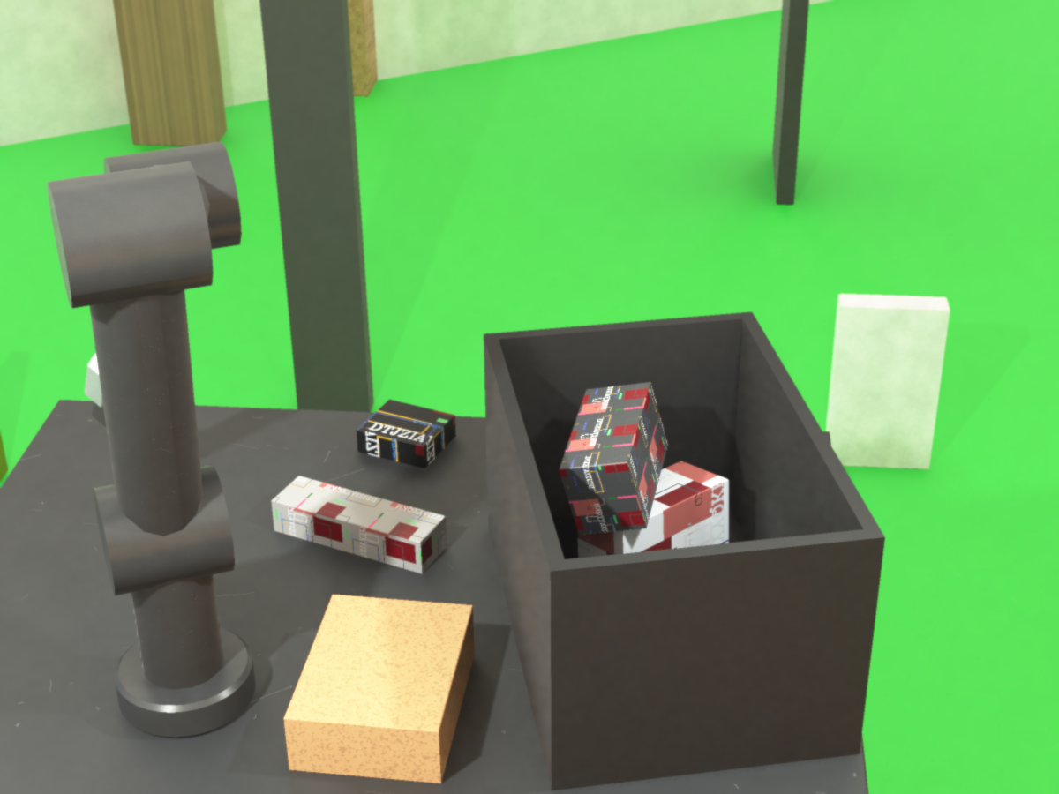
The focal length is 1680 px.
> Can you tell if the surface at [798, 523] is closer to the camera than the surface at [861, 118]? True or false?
true
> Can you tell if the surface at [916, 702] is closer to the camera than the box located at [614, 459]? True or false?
false
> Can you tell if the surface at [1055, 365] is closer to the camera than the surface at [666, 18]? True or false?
true
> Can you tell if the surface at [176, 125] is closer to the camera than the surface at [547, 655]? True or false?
false
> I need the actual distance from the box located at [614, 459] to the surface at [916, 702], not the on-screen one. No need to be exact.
4 feet
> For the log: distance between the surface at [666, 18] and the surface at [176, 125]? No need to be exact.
5 feet
